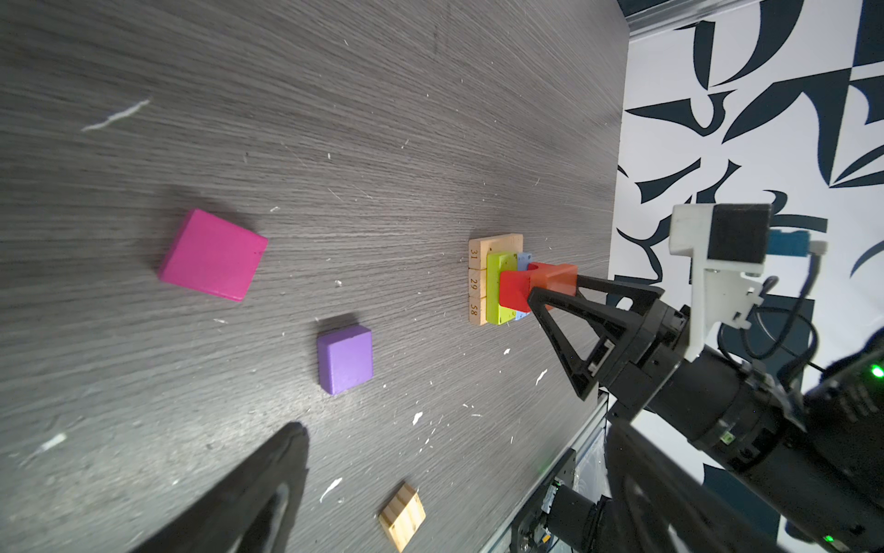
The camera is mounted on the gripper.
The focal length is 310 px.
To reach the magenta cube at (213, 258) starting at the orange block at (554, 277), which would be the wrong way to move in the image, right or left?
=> right
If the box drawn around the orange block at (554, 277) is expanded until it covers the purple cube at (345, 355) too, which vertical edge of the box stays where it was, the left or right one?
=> right
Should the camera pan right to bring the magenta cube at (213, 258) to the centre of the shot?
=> no
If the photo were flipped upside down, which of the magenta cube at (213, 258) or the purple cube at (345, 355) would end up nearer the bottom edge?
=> the magenta cube
